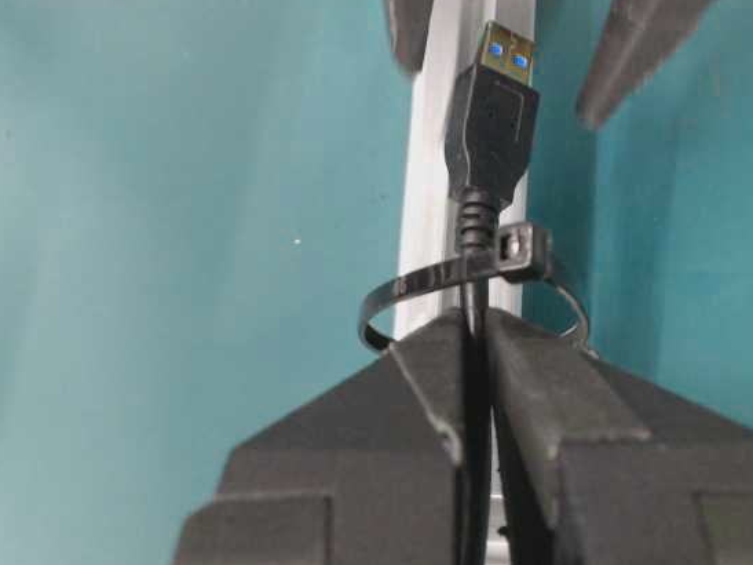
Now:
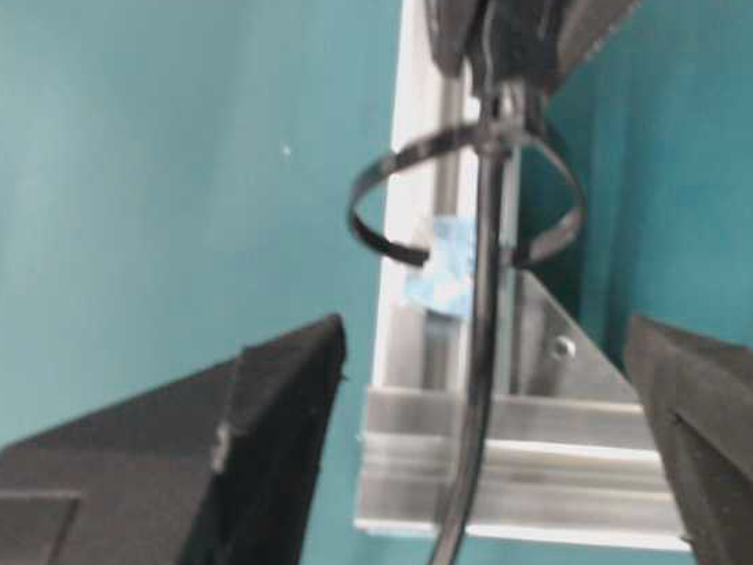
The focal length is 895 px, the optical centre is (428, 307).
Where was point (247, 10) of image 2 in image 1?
[254, 100]
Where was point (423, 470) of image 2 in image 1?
out of view
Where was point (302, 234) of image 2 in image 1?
[308, 325]
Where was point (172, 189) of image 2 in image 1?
[181, 280]
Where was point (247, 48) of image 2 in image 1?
[254, 139]
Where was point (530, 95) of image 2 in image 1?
[532, 243]
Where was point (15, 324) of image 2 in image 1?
[26, 416]
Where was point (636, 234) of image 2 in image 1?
[639, 323]
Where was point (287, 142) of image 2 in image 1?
[293, 232]
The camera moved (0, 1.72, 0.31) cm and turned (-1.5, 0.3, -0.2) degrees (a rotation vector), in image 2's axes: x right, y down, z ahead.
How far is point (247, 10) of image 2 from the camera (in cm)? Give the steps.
Match in image 1: (254, 100)
Lens distortion: small
With the camera's turn undone = (254, 100) rotated by (1.5, -0.3, 0.2) degrees = (249, 74)
Disparity in y = 74 - 10 = 64 px
Pixels from centre = 74 - 307 = -233 px
Depth = (focal length * move down - pixels from centre * move ahead) / disparity = (895 * 1.72 - (-233) * 0.31) / 64 = (1539.4 - (-72.23)) / 64 = 1611.63 / 64 = 25.2 cm
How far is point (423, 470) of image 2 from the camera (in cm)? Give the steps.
Match in image 1: out of view, so can't triangulate
Depth: about 19.1 cm
